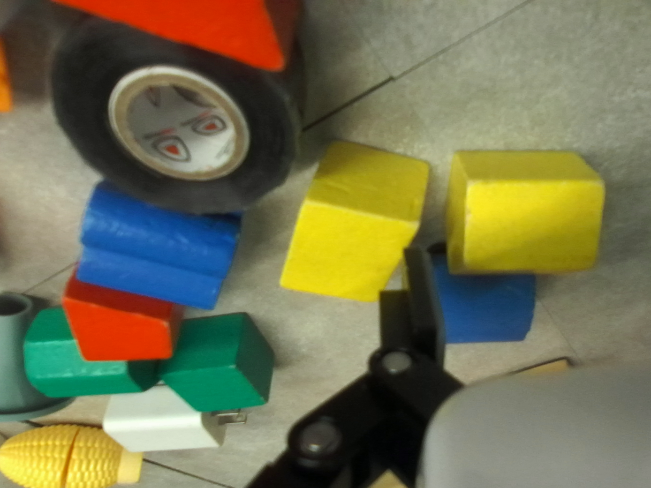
**Along whichever side is longest, how long is the yellow block at pixel (360, 213)? Measure in inches. Roughly is fine. Reply in plain English.**
Along its longest axis, the yellow block at pixel (360, 213) measures 2 inches.

**For a 0.66 inches opening, is the yellow block at pixel (360, 213) narrow enough? Yes or no?**
no

**Give the depth of the blue block at pixel (157, 255) relative to the camera. Measure in inches. Roughly is fine. Reply in plain English.**
Measured from the camera, the blue block at pixel (157, 255) is 6 inches away.

**quick check: the yellow block at pixel (360, 213) or the green block at pixel (216, 371) closer to cam? Reply in plain English.**
Of the yellow block at pixel (360, 213) and the green block at pixel (216, 371), the one in front from the camera's view is the yellow block.

